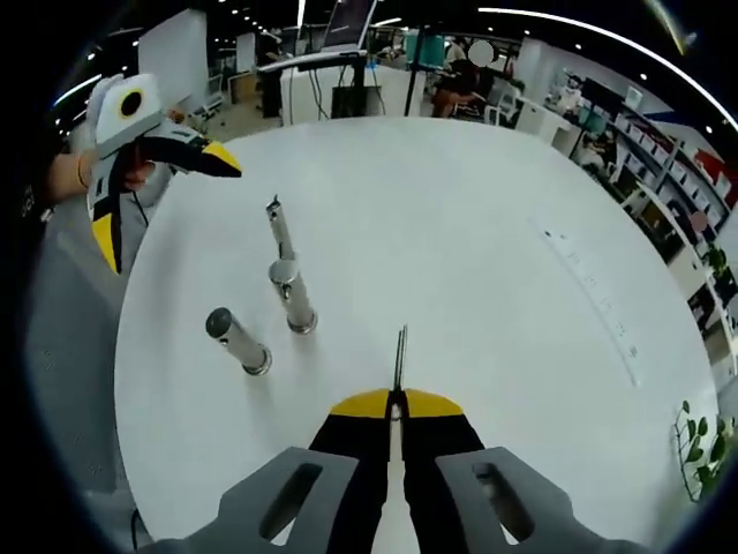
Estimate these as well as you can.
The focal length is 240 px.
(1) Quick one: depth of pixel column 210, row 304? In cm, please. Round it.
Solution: 19 centimetres
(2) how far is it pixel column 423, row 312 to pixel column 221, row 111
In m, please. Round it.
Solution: 5.27 metres
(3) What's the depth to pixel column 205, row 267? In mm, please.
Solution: 210 millimetres
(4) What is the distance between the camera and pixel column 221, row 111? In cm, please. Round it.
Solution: 297 centimetres
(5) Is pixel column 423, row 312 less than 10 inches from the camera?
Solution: yep
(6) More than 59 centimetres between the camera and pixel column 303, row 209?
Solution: nope
